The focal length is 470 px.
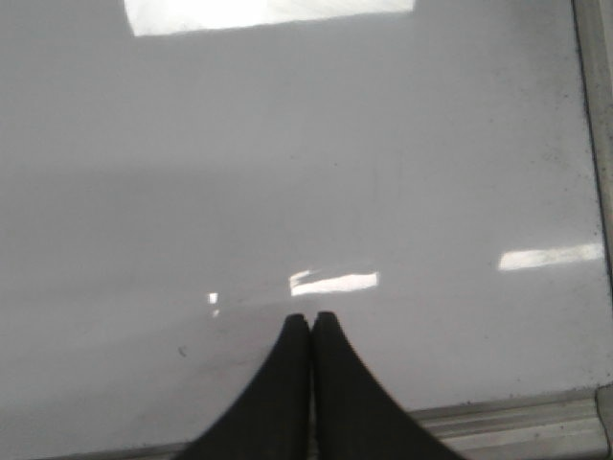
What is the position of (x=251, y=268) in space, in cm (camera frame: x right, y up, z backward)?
(-1.9, -1.5, -14.7)

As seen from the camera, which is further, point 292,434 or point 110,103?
point 110,103

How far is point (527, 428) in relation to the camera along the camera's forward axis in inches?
5.54

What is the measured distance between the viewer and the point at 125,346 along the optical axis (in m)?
0.142

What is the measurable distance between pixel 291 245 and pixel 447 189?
5.5 cm

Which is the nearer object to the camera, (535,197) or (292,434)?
(292,434)

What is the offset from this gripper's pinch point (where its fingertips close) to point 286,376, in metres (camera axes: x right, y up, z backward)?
(-0.005, 0.004, 0.034)

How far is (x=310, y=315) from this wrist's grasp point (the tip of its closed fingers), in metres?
0.031

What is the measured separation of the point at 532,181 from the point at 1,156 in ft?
0.552

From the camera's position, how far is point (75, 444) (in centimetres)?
13.8

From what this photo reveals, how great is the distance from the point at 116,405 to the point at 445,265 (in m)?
0.110

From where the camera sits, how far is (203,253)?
0.480 feet

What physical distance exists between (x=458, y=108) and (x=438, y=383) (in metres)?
0.090

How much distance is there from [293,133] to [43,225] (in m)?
0.081

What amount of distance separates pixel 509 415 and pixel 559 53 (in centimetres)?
12.0

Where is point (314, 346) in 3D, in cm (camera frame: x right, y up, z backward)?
(0.1, -2.6, -9.6)

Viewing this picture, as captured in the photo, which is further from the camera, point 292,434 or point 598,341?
point 598,341

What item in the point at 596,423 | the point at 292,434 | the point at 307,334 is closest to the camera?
the point at 292,434

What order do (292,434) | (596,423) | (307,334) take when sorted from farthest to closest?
(596,423) → (307,334) → (292,434)

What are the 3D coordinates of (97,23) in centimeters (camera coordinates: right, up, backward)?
(-6.7, 6.2, -14.9)

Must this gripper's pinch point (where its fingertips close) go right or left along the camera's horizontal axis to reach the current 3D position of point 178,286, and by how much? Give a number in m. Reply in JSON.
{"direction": "left", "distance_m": 0.041}

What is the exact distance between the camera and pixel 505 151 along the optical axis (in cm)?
15.7

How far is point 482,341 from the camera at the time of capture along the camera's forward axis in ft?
0.497

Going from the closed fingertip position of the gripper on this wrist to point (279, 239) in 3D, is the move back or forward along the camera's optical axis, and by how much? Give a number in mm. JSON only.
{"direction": "forward", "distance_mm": 31}

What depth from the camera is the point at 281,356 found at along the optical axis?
0.091 m

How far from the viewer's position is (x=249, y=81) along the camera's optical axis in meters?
0.152

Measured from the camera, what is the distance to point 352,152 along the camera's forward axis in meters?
0.153
